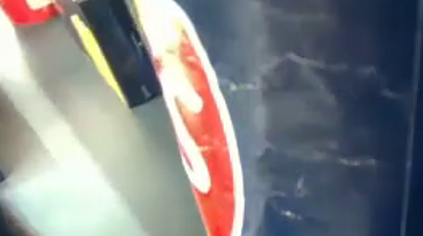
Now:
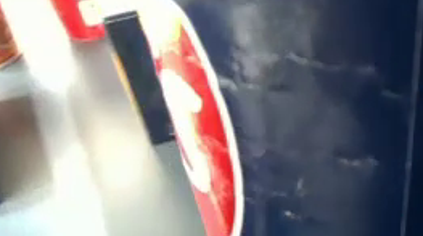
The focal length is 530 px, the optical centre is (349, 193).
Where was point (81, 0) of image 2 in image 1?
out of view
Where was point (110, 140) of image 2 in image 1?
[84, 112]
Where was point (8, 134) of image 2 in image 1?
out of view
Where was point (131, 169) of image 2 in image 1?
[112, 133]
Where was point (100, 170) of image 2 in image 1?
[84, 139]
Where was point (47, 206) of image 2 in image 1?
[45, 176]
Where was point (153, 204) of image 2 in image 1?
[143, 159]
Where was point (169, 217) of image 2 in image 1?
[161, 166]
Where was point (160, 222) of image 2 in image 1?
[153, 172]
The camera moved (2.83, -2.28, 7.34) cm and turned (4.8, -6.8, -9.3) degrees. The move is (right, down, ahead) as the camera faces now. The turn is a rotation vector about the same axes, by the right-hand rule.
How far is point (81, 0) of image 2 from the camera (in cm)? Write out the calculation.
Match in image 1: out of view, so can't triangulate
Depth ~ 49.6 cm
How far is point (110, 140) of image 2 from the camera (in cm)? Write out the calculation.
Match in image 1: (84, 112)
Lens distortion: small
Without the rotation = (84, 112) rotated by (-4.8, 6.8, 9.3) degrees = (173, 125)
Parallax in x = 173 - 110 = 63 px
Pixels from centre = 173 - 349 = -176 px
Depth = (focal length * move right - pixels from centre * move ahead) / parallax = (530 * 2.83 - (-176) * 7.34) / 63 = (1499.9 - (-1291.84)) / 63 = 2791.74 / 63 = 44.3 cm
